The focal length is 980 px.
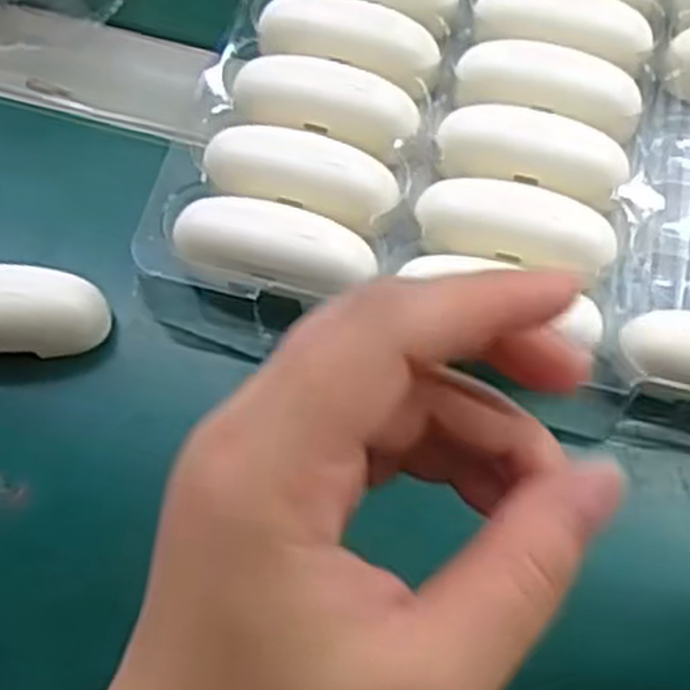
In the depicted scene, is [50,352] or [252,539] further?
[50,352]

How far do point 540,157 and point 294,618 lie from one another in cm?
21.0

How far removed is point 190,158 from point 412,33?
9.3 centimetres

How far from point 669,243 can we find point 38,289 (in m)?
0.215

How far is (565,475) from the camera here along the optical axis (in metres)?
0.193

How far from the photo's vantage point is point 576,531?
18.9cm

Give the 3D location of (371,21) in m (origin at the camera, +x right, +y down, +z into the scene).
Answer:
(0.010, -0.118, 0.351)

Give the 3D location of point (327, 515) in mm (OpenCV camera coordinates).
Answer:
(-3, 31, 181)

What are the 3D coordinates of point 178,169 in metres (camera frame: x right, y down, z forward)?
(-0.056, -0.059, 0.331)

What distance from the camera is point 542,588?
184mm

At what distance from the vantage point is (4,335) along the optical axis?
1.046ft

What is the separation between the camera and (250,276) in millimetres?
317

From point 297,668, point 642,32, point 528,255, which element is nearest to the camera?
point 297,668

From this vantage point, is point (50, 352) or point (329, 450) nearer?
point (329, 450)

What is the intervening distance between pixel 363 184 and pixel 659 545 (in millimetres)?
149

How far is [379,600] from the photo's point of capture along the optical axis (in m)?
0.182

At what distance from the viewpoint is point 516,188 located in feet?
1.084

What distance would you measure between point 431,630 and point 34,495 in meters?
0.183

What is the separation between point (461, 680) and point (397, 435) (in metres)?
0.056

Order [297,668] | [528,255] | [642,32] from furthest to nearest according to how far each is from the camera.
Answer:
[642,32] → [528,255] → [297,668]

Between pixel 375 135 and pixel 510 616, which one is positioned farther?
pixel 375 135

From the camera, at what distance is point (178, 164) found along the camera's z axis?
0.332m

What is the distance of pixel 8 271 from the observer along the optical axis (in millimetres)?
320
